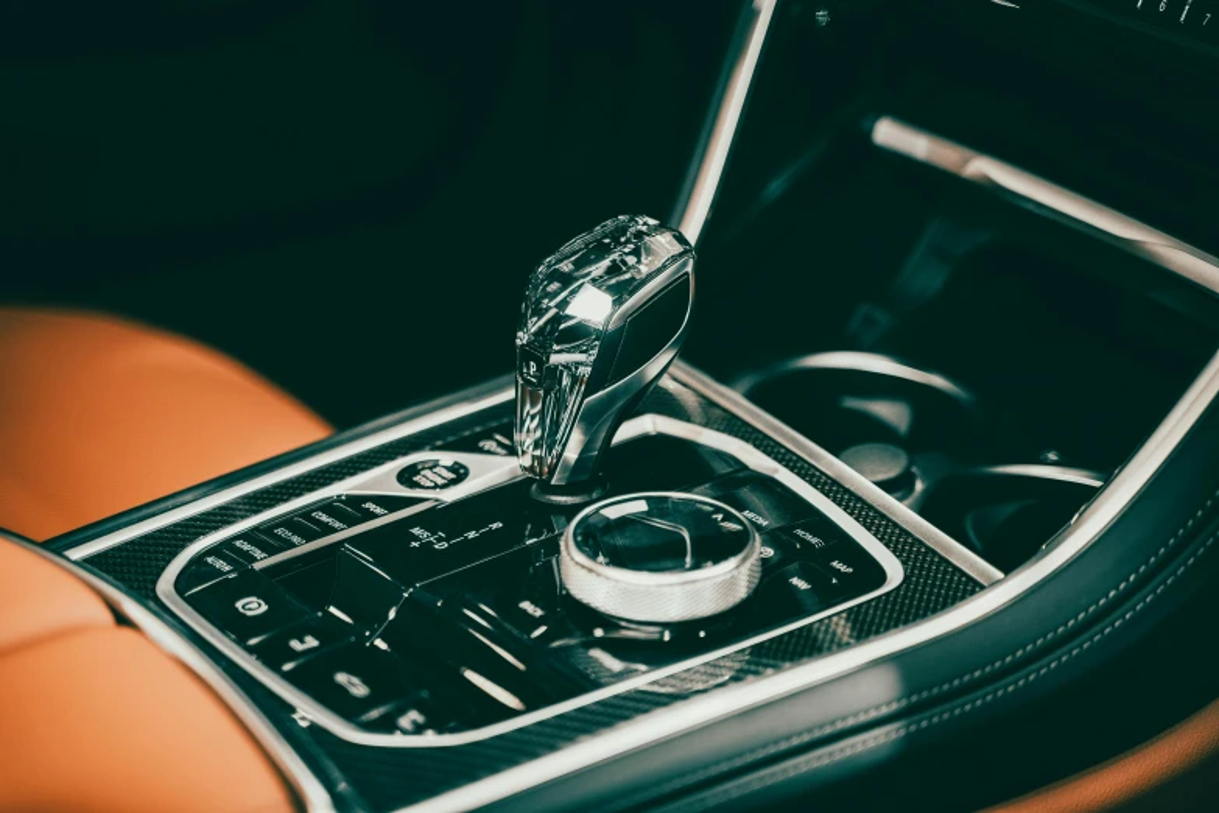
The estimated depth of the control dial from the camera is 61.2 cm.
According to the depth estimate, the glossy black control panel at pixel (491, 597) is 63.2 cm from the camera.
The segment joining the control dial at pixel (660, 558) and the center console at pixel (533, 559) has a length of 5.3 cm.
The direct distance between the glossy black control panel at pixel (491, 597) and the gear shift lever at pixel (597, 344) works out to 8.0 cm.
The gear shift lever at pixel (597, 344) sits 64.4 cm from the camera.
